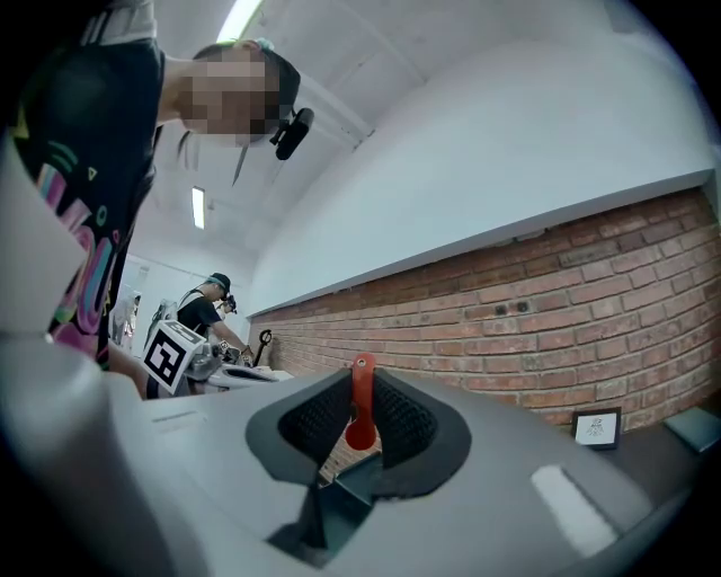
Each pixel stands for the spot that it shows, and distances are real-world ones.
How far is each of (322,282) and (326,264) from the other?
12.0 cm

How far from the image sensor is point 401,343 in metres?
0.698

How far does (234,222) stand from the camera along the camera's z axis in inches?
105.64

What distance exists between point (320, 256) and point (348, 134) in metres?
1.106

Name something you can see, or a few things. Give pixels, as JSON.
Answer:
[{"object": "knife", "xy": [361, 401]}]

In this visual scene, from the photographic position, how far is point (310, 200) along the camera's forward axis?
1.765m

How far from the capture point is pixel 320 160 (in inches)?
67.31

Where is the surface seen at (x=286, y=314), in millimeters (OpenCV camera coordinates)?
(-847, 316, 1743)

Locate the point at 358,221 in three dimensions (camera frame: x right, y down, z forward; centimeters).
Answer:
(-3.1, -36.5, 92.3)

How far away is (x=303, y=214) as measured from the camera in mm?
1780

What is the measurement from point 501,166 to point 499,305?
475mm

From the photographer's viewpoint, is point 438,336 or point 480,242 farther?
point 438,336

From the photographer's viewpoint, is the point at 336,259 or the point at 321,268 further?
the point at 321,268

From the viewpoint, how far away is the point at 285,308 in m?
1.807

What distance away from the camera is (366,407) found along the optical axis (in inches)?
3.71

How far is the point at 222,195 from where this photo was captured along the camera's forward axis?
6.613ft

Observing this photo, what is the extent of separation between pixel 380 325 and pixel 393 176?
77.5 centimetres
